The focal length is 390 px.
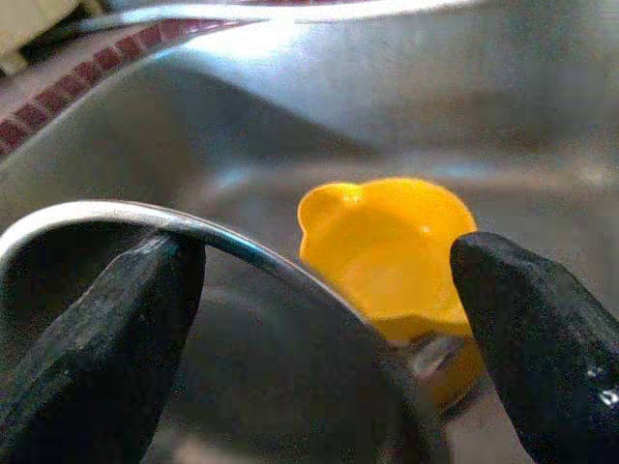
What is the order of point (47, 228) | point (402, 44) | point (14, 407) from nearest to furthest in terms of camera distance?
point (14, 407) < point (47, 228) < point (402, 44)

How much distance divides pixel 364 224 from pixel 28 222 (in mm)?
214

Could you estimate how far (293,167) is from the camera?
0.35 metres

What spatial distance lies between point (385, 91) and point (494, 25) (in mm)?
79

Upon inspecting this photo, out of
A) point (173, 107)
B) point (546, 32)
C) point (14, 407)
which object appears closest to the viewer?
point (14, 407)

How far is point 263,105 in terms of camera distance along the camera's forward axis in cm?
32.0

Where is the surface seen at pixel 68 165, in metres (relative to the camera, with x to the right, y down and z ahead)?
(-0.181, -0.045, 0.286)

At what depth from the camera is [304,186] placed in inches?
13.74

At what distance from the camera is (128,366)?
6.2cm

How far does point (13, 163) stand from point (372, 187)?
0.25 metres

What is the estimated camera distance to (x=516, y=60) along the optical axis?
225 millimetres

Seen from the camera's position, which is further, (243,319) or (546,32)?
(546,32)

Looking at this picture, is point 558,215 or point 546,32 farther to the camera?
point 558,215

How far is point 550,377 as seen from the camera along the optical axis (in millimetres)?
62

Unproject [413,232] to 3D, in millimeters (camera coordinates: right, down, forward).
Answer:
(72, 5, 265)

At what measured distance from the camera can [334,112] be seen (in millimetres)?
303

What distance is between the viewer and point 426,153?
0.982ft

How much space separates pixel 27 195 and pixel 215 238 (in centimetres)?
25.0

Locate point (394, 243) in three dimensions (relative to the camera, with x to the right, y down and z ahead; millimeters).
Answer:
(59, 12, 266)

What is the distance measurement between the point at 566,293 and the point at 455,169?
0.24 metres

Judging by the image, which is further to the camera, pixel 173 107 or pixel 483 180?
pixel 173 107

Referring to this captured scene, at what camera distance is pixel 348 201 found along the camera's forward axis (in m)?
0.28

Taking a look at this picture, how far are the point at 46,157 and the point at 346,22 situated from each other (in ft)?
0.75
